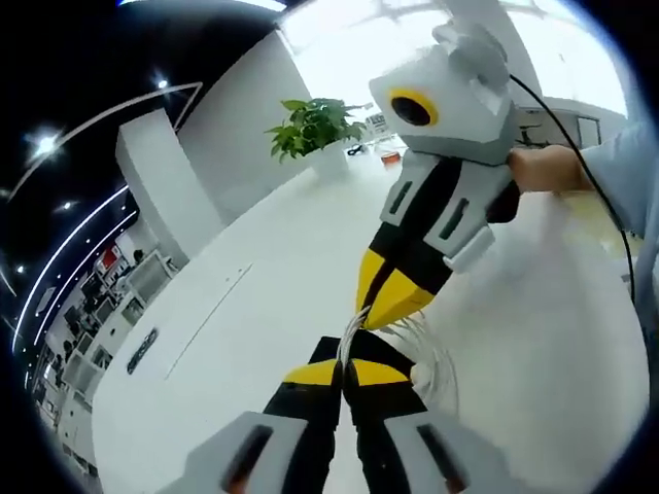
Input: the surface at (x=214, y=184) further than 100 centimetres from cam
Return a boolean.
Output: True
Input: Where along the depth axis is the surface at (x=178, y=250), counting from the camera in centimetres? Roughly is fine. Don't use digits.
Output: One hundred ninety-six centimetres
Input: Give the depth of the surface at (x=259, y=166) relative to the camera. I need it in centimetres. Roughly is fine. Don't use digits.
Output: Two hundred fifty-three centimetres
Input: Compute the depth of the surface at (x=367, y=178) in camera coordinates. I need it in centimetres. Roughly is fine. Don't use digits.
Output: Fifty-nine centimetres
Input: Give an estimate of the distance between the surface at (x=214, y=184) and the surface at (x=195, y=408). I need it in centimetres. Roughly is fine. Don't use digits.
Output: Three hundred sixty-three centimetres
